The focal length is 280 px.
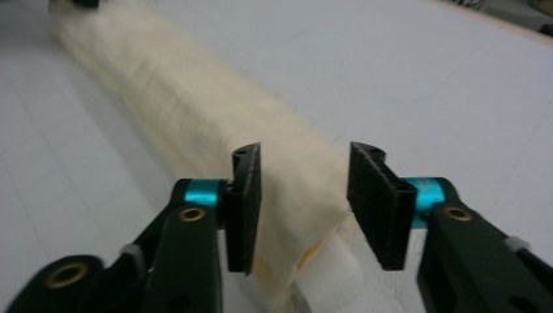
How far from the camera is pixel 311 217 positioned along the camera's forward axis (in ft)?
0.31

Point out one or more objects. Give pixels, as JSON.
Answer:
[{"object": "roll", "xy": [196, 111]}]

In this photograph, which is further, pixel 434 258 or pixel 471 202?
pixel 471 202

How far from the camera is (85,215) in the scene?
0.15m

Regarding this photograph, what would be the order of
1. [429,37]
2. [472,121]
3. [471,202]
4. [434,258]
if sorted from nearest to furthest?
[434,258] < [471,202] < [472,121] < [429,37]

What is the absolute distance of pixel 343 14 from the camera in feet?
0.99

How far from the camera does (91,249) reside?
0.14 meters

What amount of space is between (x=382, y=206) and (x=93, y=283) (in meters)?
0.06

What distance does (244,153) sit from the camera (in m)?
0.09

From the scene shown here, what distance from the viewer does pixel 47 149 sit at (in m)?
0.17

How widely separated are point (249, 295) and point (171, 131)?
0.10 m

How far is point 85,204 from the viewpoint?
0.15m

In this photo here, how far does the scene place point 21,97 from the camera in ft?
0.67

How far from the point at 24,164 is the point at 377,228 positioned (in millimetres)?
200

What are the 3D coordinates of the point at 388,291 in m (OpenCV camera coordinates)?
(0.052, 0.063, 0.130)

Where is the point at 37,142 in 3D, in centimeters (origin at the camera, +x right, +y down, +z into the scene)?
(-15.2, -0.8, 17.8)

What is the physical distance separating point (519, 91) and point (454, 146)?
0.330ft

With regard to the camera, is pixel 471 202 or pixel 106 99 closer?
pixel 471 202
